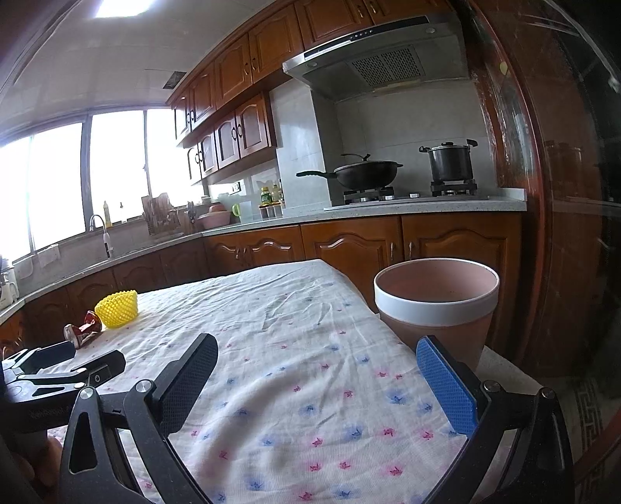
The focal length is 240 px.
<question>Which one is closer to the lens, pixel x=196, y=387 or pixel x=178, y=268, in this image?</question>
<answer>pixel x=196, y=387</answer>
<question>Between pixel x=196, y=387 and pixel x=193, y=267, what's the distance in inches?</question>
<answer>around 63.7 inches</answer>
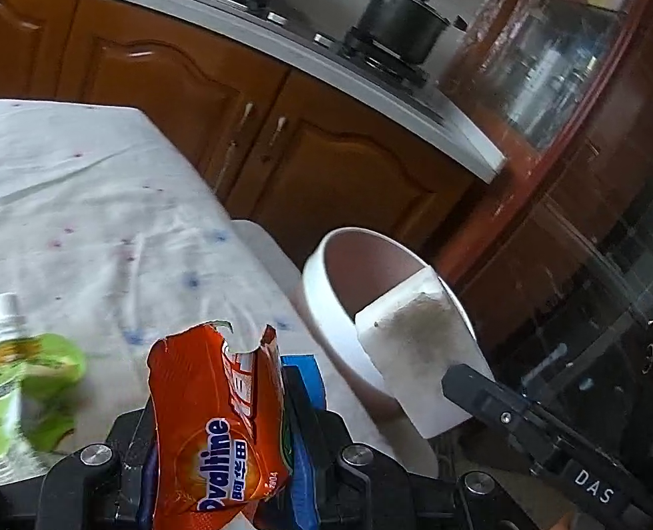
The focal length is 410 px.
<question>Which one is closer to the lens, pixel x=323, y=155 or the torn orange foil Ovaltine sachet located at x=219, y=430, in this image?</question>
<answer>the torn orange foil Ovaltine sachet located at x=219, y=430</answer>
<question>Between the torn orange foil Ovaltine sachet located at x=219, y=430 and pixel x=486, y=147, what's the distance in inches?</question>
<answer>around 35.3 inches</answer>
